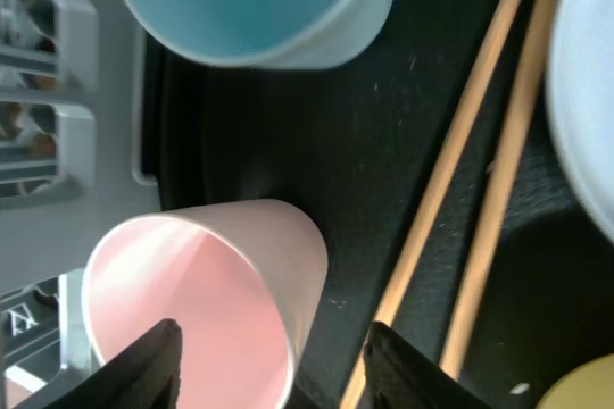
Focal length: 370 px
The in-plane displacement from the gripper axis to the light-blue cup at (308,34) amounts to 0.01 m right and 0.07 m up.
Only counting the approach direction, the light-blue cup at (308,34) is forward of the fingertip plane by 0.02 m.
